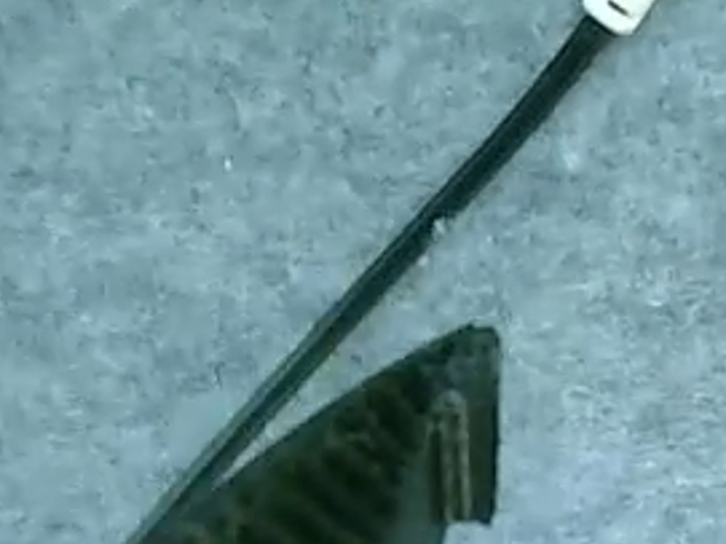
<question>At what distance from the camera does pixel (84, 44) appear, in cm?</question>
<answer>About 20.8 centimeters.</answer>
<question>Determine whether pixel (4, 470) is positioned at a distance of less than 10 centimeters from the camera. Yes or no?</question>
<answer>No.</answer>
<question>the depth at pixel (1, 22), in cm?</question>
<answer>About 20.9 centimeters.</answer>
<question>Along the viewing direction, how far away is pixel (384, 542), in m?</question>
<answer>About 0.099 meters.</answer>
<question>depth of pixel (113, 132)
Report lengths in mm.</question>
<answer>About 215 millimeters.</answer>
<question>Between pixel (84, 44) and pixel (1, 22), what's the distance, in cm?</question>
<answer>About 1.4 centimeters.</answer>
